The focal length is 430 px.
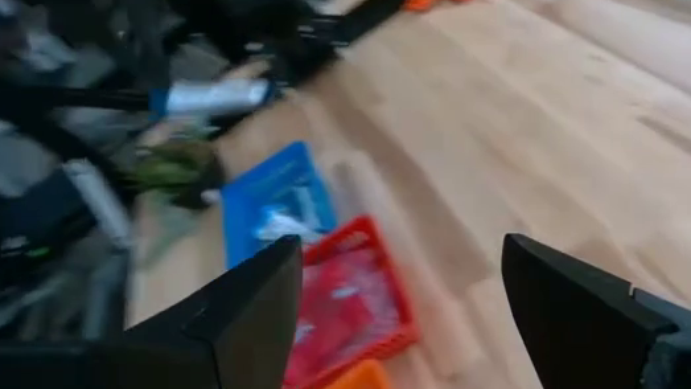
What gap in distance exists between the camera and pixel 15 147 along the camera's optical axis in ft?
6.241

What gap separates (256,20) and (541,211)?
457 mm

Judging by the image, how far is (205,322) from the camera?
64 millimetres

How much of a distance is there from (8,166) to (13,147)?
0.104m

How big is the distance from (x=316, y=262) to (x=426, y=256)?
0.100 m

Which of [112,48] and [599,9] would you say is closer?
[112,48]

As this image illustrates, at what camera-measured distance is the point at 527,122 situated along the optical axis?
16.58 inches

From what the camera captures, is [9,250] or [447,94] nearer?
[447,94]

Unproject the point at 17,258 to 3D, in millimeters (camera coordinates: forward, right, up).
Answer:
(756, -556, -108)

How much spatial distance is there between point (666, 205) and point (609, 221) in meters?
0.041

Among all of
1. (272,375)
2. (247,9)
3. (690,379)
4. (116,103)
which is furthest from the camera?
(116,103)

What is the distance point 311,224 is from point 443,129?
7.07 inches

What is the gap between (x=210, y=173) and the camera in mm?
586

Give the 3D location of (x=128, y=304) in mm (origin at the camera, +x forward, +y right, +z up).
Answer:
(570, -279, -142)

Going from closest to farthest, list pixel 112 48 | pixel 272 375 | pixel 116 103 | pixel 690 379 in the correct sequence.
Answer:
1. pixel 690 379
2. pixel 272 375
3. pixel 112 48
4. pixel 116 103

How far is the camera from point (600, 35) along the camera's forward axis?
0.435 meters

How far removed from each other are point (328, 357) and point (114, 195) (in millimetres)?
523

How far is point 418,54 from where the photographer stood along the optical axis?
0.576 metres

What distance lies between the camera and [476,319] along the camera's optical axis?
1.108 feet

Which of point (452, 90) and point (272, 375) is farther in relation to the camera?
point (452, 90)

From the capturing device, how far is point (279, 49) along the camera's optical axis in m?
0.676

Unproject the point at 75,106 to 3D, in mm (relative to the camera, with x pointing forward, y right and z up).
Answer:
(612, -376, 123)

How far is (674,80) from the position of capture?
0.365m
